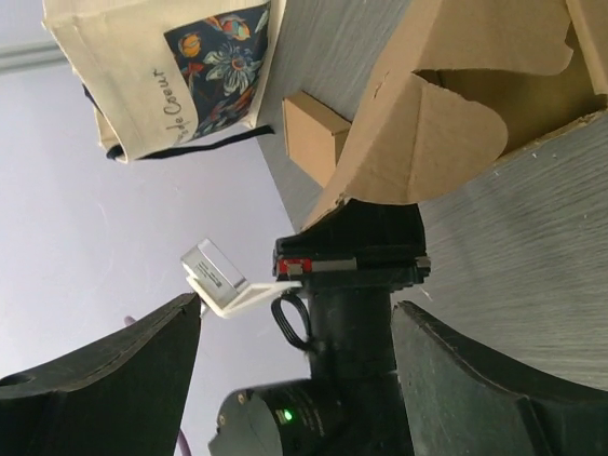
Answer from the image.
Operator: What's the along-axis gap between the gripper tips and the tote bag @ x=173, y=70? Tell me briefly.
Robot: 39.5 cm more.
Operator: What's the along-axis gap between the gripper tips and the box @ x=316, y=132? Tell me briefly.
Robot: 33.3 cm more.
Operator: Which way, and how far, should the hand shift sideways to be centered on the box @ x=316, y=132? Tell me briefly.
Robot: It comes to 1.7 cm to the right.
Operator: To get my fingers lined up with the tote bag, which way and how far do I move sideways? Tell me briefly.
Robot: That's 14.9 cm to the left.
